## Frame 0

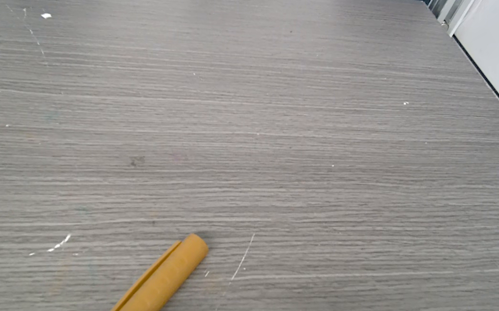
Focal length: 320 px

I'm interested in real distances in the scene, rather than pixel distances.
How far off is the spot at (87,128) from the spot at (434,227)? 9.1 inches
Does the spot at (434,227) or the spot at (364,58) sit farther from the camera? the spot at (364,58)
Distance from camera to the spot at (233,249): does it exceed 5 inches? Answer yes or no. yes
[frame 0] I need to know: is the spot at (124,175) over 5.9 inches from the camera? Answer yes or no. yes
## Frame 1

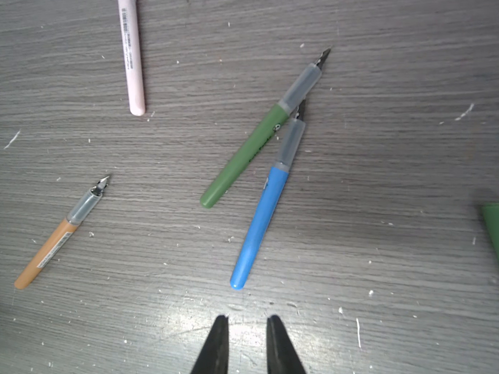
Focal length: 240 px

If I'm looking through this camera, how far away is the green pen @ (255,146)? 6.2 inches
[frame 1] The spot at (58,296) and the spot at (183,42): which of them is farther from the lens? the spot at (58,296)
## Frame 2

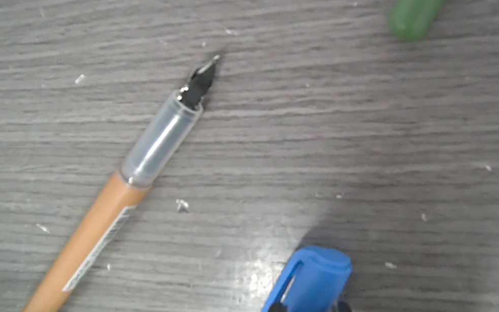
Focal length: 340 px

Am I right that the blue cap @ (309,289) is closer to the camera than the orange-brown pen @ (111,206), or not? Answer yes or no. yes
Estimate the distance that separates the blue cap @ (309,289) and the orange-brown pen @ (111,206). 2.7 inches
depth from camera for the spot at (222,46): 4.1 inches
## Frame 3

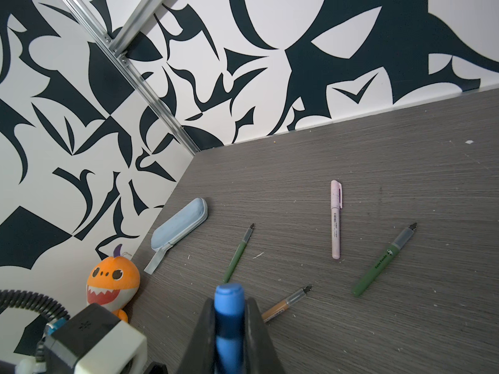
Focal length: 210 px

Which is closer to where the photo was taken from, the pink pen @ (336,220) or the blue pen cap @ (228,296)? the blue pen cap
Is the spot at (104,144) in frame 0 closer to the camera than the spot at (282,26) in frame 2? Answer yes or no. no
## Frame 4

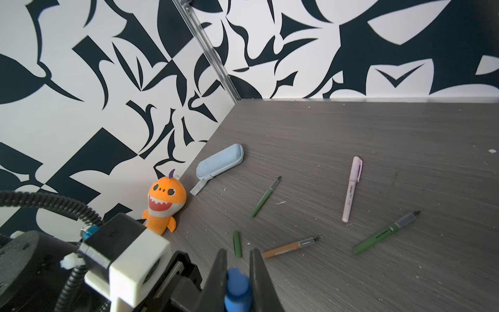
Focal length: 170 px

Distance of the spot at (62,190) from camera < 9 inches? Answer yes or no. no
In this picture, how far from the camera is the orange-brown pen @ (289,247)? 13.7 inches
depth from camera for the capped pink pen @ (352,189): 13.8 inches
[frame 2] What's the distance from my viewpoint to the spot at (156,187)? 5.0 inches
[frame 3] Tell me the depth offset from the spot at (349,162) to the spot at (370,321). -6.3 inches
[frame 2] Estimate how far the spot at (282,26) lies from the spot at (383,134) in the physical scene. 1.6 inches
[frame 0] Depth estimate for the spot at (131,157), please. 7.9 inches
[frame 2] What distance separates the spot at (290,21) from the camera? 3.7 inches
